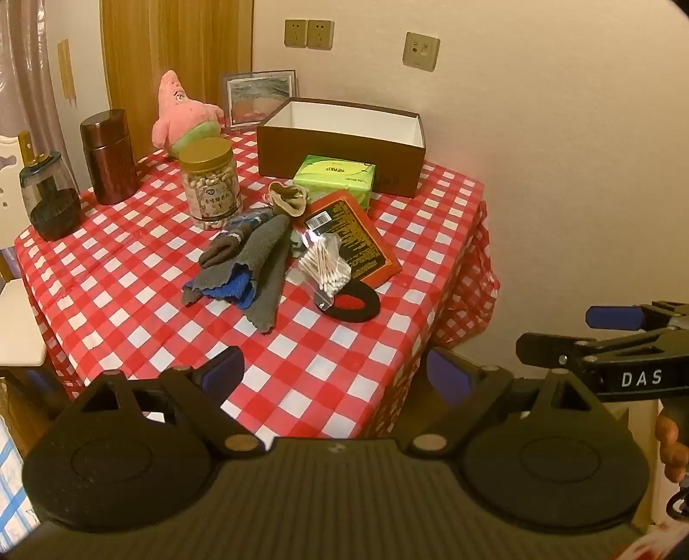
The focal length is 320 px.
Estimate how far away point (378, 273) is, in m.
0.471
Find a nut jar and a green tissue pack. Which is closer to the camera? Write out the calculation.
Nut jar: at (206, 162), depth ≈ 44.9 cm
Green tissue pack: at (321, 175), depth ≈ 52.5 cm
Compare the depths: 44.9 < 52.5
Closer: nut jar
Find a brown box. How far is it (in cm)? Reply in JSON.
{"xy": [290, 144], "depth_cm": 60.7}
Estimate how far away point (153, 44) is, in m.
0.557
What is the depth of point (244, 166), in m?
0.700
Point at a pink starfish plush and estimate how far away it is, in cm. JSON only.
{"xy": [185, 119], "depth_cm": 64.5}
